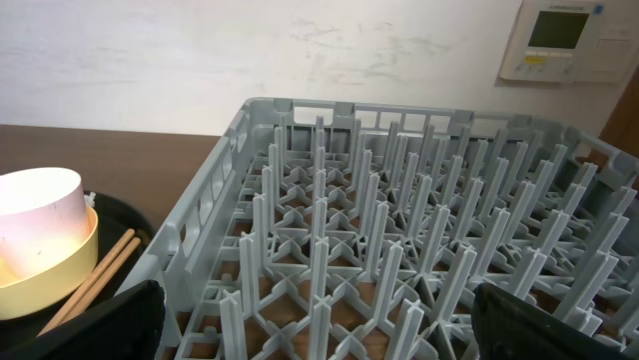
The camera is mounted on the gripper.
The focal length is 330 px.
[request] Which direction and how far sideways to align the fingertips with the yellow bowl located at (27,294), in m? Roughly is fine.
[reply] 0.23 metres to the left
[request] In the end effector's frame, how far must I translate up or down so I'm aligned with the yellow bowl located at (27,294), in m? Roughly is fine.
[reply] 0.11 metres down
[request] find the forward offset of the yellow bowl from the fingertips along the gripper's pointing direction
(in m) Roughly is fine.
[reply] About 0.12 metres
